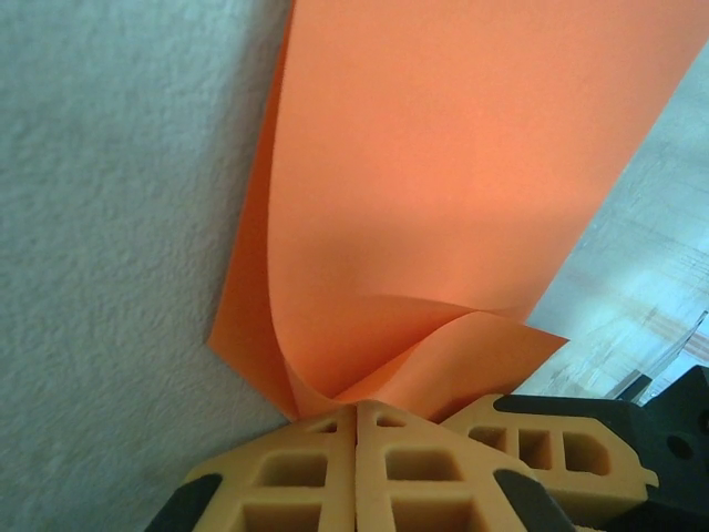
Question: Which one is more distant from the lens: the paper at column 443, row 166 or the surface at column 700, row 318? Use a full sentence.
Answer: As for the paper at column 443, row 166 and the surface at column 700, row 318, the farther away is the surface at column 700, row 318.

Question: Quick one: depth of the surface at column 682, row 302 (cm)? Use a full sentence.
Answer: From the viewpoint of this photo, the surface at column 682, row 302 is 36.7 cm away.

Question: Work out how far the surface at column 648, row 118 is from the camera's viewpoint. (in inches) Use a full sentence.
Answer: Along the camera's viewing axis, the surface at column 648, row 118 is 4.5 in out.

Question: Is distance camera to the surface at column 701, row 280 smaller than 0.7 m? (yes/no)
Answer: Yes

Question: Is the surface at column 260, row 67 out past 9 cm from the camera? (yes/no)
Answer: No

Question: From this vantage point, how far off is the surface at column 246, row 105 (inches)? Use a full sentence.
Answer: From the lens, the surface at column 246, row 105 is about 1.8 in away.

